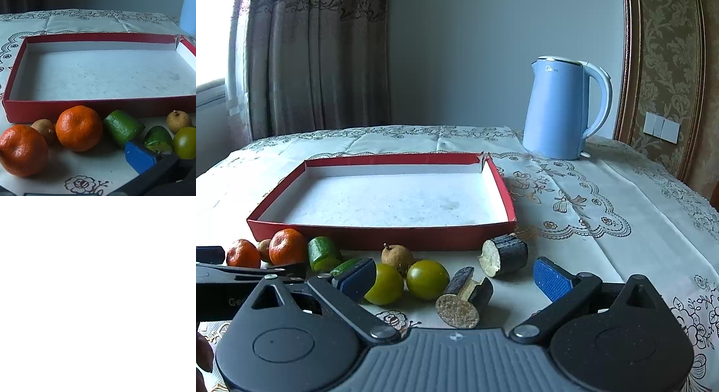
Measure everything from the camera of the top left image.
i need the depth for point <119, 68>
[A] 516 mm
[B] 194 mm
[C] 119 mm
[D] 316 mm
D

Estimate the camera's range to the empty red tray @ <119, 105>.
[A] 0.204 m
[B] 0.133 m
A

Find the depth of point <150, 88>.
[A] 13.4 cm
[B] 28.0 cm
B

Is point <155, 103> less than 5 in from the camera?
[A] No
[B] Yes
A

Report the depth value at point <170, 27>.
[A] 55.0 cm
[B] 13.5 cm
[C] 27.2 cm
A

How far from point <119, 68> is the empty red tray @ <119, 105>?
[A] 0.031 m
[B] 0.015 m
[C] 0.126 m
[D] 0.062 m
C

